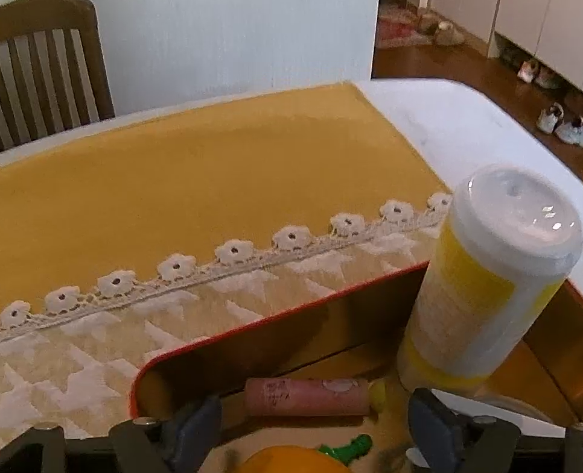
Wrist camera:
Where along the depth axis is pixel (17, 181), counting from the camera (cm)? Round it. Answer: I'd estimate 32 centimeters.
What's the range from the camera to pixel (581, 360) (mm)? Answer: Pixel (581, 360) sits about 168 millimeters away.
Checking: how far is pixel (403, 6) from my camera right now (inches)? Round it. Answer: 105 inches.
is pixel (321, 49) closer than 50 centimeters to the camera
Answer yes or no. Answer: no
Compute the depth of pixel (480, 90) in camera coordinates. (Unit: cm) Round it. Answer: I'd say 197 centimeters.
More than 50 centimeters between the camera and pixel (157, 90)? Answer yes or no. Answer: yes
